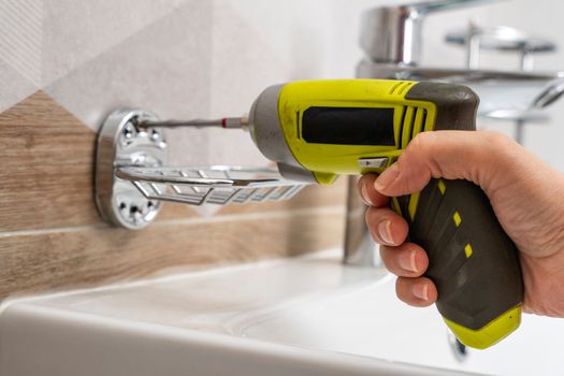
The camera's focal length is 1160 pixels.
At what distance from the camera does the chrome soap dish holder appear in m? 0.669 m
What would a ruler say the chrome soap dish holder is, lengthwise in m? 0.124 m
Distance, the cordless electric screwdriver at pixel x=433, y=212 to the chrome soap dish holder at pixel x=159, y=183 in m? 0.162 m
